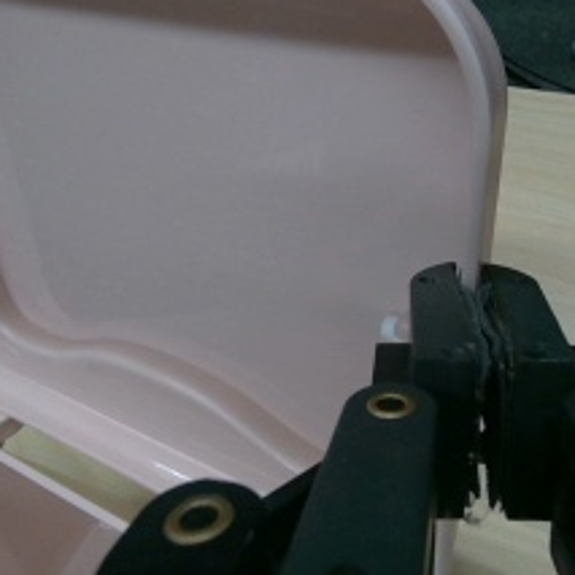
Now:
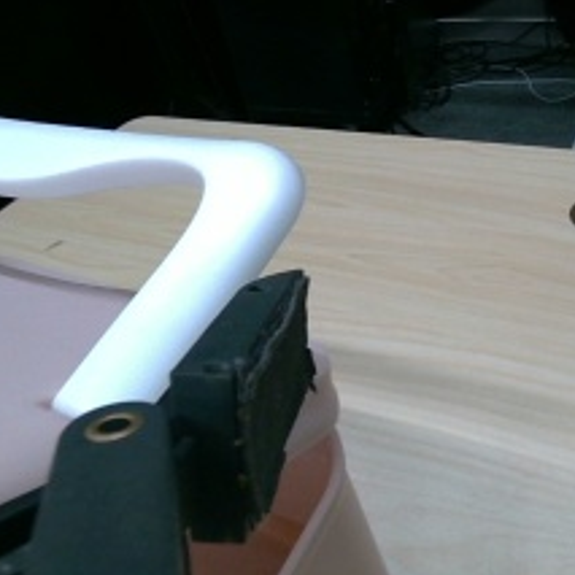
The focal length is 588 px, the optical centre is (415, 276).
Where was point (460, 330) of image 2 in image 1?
hidden
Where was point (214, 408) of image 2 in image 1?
on the gripper
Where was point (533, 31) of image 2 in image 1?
out of view
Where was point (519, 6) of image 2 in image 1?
out of view
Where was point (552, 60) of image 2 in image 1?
out of view
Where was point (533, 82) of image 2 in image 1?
out of view
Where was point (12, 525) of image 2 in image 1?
on the gripper
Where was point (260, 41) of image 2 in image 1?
out of view
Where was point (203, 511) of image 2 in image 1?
on the gripper
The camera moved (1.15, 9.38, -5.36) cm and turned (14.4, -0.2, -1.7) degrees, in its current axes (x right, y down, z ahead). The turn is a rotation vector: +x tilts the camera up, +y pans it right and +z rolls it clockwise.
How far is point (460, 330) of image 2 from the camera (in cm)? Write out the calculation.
Same point in image 1: hidden, so can't triangulate
Estimated depth ≈ 36.7 cm
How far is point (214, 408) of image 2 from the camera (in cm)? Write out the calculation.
Same point in image 1: it moves with the camera, so can't triangulate
Estimated depth ≈ 6.5 cm
